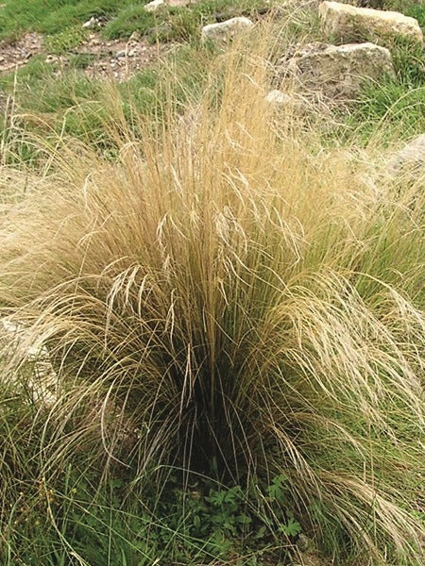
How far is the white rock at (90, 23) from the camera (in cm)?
750.8
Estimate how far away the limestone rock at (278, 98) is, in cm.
272.5
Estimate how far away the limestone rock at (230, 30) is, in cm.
585.5
